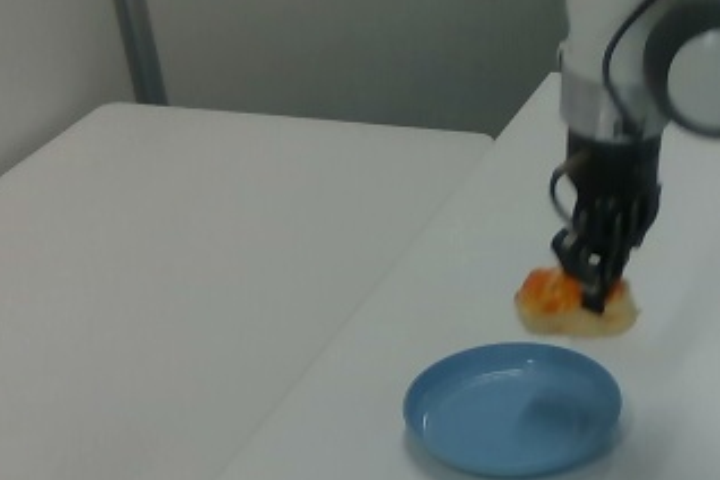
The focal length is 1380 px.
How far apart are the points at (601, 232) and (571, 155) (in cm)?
6.9
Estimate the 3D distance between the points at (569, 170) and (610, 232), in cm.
6.1
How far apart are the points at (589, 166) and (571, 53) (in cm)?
9.0
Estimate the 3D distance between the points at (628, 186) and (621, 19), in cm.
14.2
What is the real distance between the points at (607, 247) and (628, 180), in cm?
7.2
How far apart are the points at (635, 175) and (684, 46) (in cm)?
18.9
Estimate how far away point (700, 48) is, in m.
0.88
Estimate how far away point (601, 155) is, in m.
1.06
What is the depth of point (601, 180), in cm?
107.2
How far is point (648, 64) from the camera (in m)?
0.92
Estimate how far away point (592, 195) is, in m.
1.08
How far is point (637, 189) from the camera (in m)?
1.08
